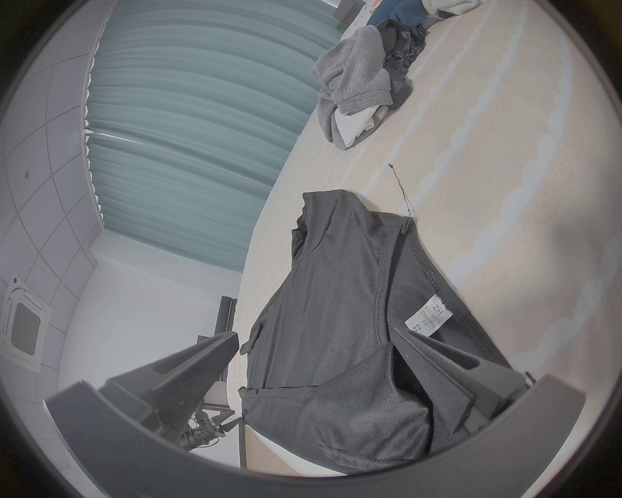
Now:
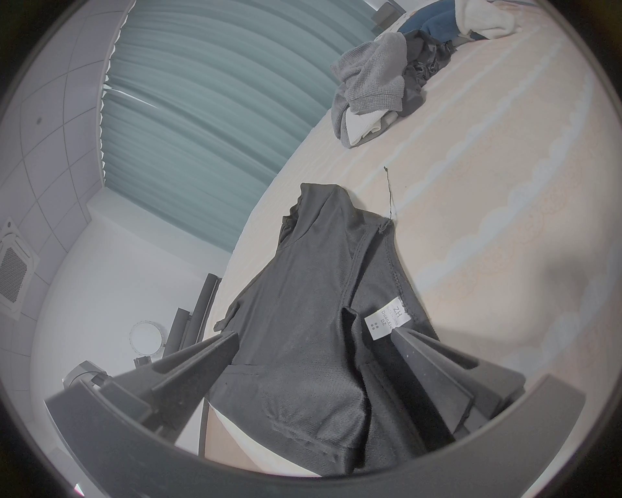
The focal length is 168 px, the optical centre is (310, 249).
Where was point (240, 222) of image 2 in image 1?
[244, 241]
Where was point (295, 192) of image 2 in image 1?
[297, 202]
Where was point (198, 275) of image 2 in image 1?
[212, 300]
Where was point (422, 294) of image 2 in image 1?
[458, 288]
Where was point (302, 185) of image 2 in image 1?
[304, 195]
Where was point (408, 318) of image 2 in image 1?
[450, 314]
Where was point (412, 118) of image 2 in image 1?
[404, 109]
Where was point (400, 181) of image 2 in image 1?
[409, 176]
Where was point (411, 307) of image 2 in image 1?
[451, 302]
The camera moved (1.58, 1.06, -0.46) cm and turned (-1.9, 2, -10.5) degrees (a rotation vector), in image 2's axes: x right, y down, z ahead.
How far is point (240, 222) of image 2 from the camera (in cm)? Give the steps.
Match in image 1: (244, 241)
Lens distortion: small
Corrected for the turn = (244, 241) rotated by (1.9, -2, 10.5) degrees = (240, 223)
Parallax in y = 223 - 222 = 1 px, too small to triangulate
Depth by eye ≈ 211.1 cm
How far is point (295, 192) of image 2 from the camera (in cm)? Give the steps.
Match in image 1: (297, 202)
Lens distortion: small
Corrected for the turn = (297, 202) rotated by (1.9, -2, 10.5) degrees = (300, 194)
Parallax in x = 300 - 295 = 5 px, too small to triangulate
Depth by eye ≈ 49.3 cm
